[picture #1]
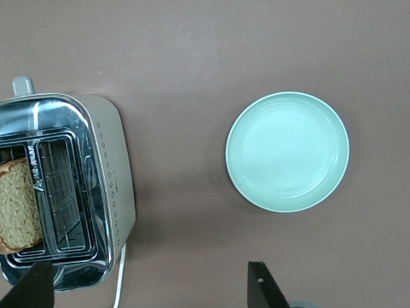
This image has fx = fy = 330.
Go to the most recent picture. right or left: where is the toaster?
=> left
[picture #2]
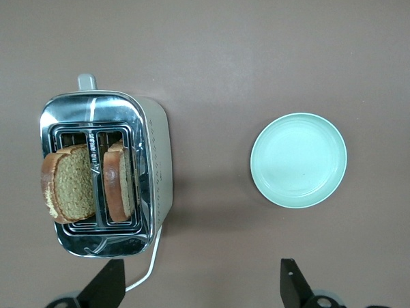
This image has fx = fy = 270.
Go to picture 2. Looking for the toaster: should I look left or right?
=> left
